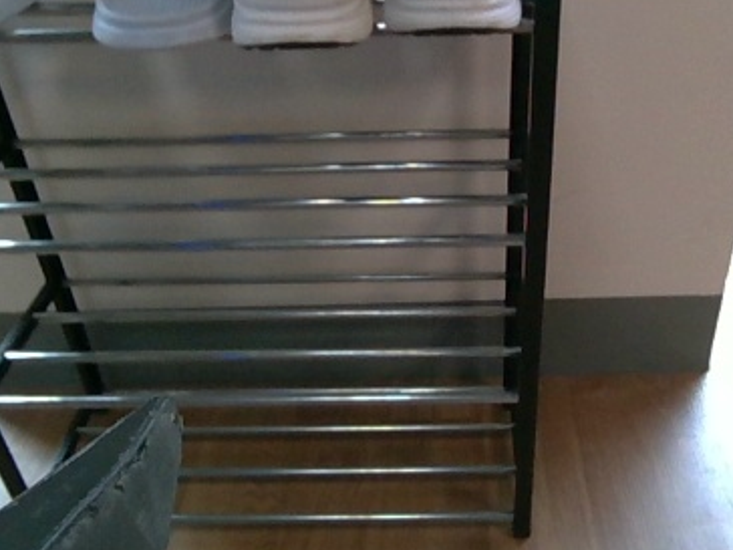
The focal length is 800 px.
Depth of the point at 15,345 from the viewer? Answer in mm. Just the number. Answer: 826
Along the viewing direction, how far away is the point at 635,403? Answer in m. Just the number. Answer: 0.936
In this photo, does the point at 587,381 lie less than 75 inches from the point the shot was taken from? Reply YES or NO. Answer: YES.
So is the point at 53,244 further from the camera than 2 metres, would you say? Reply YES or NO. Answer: NO.
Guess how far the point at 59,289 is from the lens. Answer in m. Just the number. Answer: 0.884
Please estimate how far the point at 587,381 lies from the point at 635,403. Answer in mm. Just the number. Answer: 65
